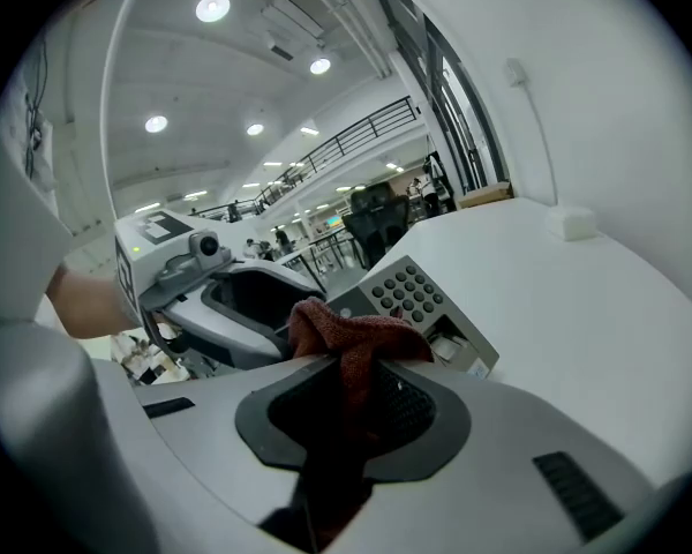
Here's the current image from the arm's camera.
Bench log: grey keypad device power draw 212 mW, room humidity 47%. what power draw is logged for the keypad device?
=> 212 mW
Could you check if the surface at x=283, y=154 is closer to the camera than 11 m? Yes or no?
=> Yes.
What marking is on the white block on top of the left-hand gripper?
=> It has a black-and-white square marker pattern, like a fiducial tag.
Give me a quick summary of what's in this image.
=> A fisheye view of a gripper holding a reddish-brown cloth near a grey device with round buttons on a white table, with a second handheld gripper to the left and a large open workspace behind.
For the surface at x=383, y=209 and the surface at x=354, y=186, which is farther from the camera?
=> The surface at x=354, y=186.
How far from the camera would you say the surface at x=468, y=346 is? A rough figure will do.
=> 0.1 m.
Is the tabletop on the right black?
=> No, it's white.
